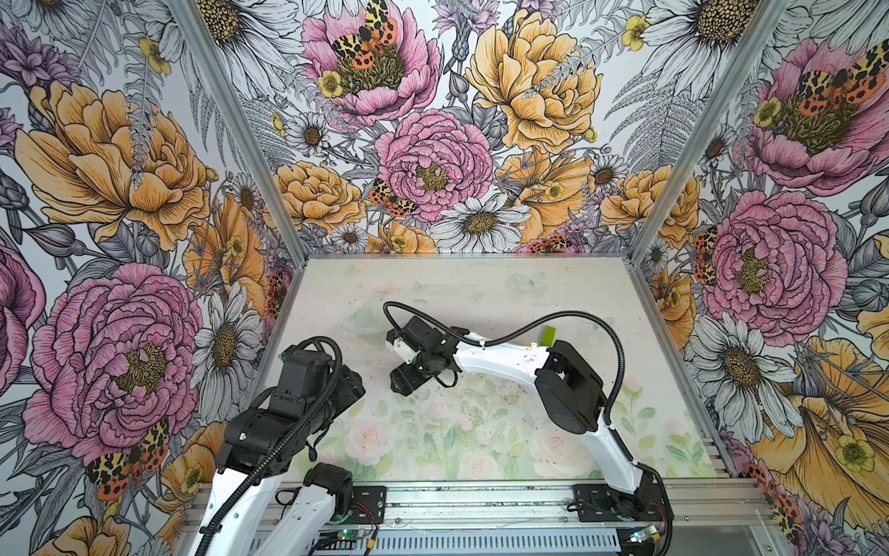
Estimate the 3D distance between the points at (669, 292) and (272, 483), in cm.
114.2
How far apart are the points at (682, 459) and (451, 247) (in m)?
0.887
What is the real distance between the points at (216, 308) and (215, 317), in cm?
2.0
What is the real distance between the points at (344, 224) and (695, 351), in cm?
112.9
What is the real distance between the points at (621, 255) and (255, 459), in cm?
124.3
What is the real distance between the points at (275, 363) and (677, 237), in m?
1.230
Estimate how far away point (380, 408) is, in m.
0.896
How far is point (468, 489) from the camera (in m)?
0.790
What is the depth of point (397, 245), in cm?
125.1
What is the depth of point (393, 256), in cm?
128.0
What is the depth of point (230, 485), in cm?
41.5
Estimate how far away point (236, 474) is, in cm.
41.7
